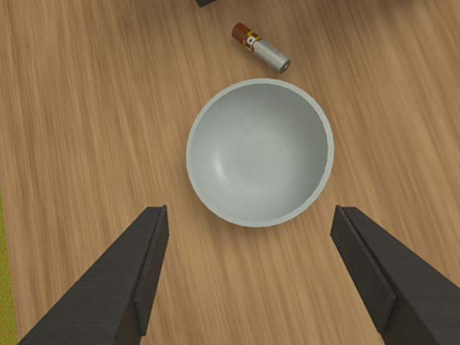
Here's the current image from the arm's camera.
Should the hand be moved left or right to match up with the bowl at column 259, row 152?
right
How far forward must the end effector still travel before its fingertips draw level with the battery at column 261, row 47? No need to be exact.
12 cm
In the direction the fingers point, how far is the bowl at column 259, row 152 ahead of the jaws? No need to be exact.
9 cm
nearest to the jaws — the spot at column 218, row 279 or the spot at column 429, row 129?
the spot at column 218, row 279
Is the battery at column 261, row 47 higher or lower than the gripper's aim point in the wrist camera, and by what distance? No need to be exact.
4 cm up
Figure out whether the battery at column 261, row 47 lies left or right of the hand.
right
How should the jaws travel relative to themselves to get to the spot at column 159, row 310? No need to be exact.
5 cm left, then 12 cm down, then 6 cm forward
